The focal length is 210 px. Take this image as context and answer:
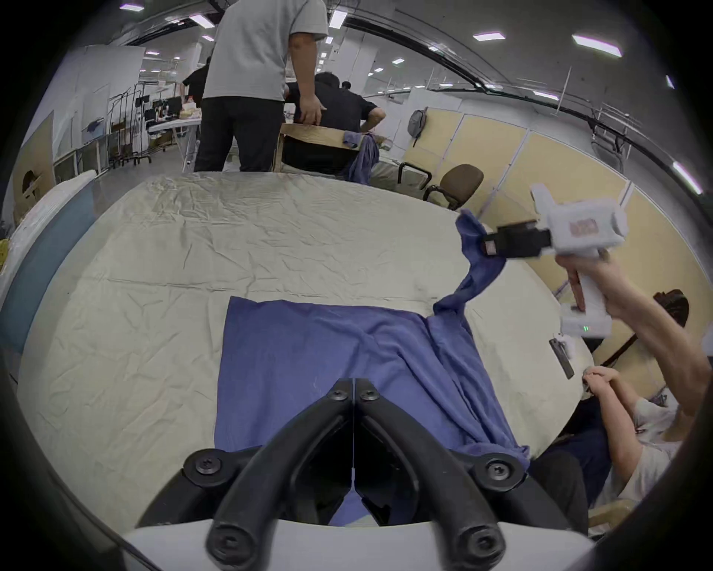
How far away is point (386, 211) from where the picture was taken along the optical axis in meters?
0.774

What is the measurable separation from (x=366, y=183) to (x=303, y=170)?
366 millimetres

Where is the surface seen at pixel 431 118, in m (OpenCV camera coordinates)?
(1.065, -2.386, 2.262)

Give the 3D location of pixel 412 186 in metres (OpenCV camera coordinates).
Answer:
(0.503, -0.912, 1.747)

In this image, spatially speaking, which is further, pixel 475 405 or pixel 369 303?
pixel 369 303

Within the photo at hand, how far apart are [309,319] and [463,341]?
296mm

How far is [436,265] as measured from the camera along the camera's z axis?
1.940ft

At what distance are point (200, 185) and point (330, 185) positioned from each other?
52.7 cm

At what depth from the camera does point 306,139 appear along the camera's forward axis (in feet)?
2.815

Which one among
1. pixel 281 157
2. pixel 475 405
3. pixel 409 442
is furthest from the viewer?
pixel 281 157

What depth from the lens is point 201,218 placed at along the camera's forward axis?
1.465 feet

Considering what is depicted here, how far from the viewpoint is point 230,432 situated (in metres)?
0.188

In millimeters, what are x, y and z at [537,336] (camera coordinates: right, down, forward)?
(580, 162, 503)

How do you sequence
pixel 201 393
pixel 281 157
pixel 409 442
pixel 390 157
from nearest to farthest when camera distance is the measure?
1. pixel 409 442
2. pixel 201 393
3. pixel 281 157
4. pixel 390 157

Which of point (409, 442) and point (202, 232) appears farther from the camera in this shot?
point (202, 232)

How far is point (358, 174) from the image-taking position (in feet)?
3.449

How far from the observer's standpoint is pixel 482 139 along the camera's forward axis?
154.9 centimetres

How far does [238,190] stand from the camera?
0.602 m

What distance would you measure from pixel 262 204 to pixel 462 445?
2.447 feet

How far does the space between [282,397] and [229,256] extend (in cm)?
30.5

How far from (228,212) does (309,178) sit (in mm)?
455

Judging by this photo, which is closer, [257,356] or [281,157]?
[257,356]

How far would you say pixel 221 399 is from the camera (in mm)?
214
